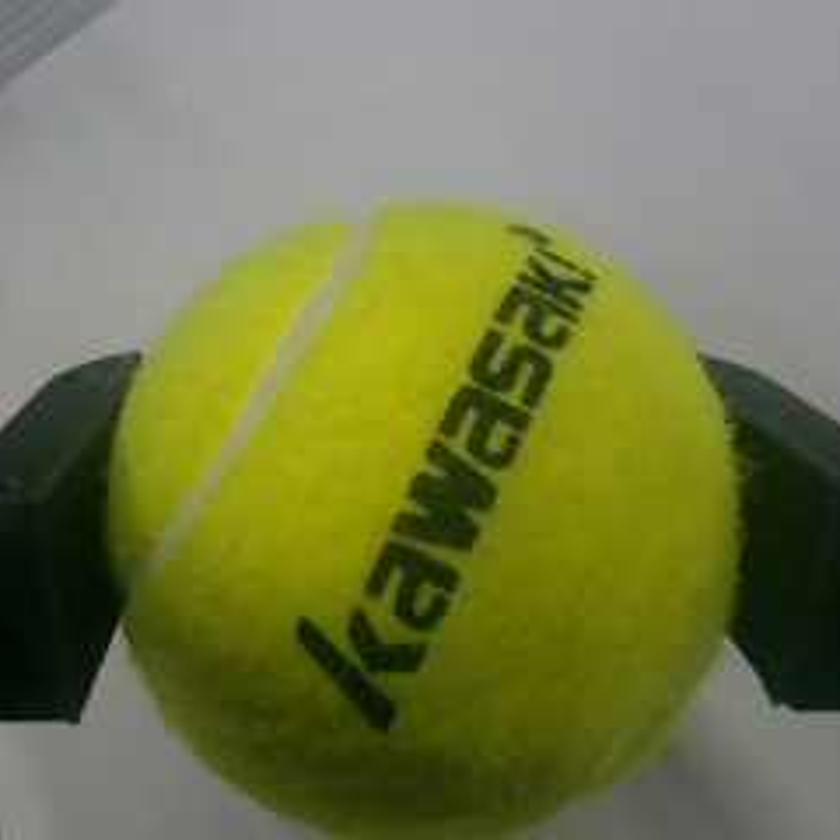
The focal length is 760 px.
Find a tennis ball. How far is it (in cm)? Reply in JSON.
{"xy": [425, 484], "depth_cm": 6.4}
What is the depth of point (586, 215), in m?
0.18
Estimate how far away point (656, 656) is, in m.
0.07
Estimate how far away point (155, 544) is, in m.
0.07
